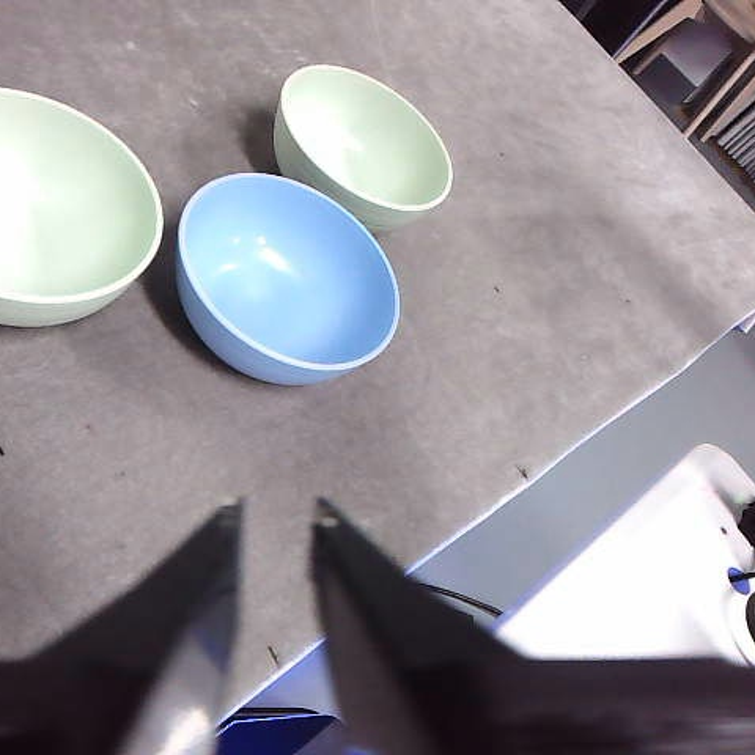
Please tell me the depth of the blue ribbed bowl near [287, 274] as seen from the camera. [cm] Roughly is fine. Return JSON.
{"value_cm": 46}
